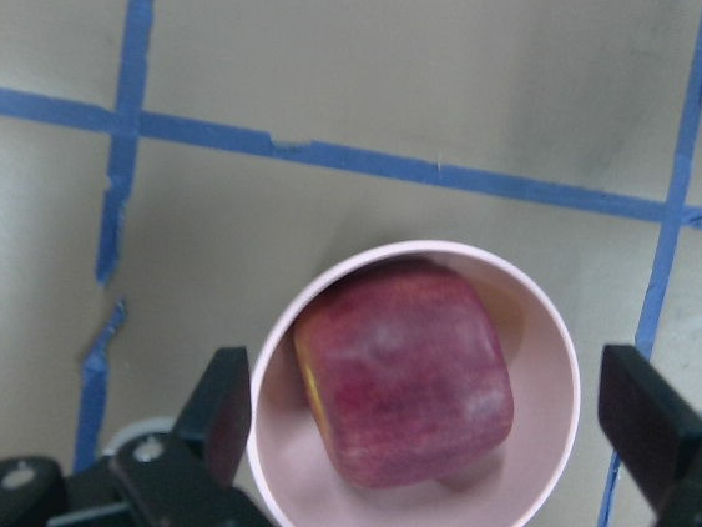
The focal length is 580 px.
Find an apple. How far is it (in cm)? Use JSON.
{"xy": [399, 355], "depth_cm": 19.0}
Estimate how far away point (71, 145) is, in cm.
22.1
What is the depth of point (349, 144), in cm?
24.2
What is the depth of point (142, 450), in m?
0.099
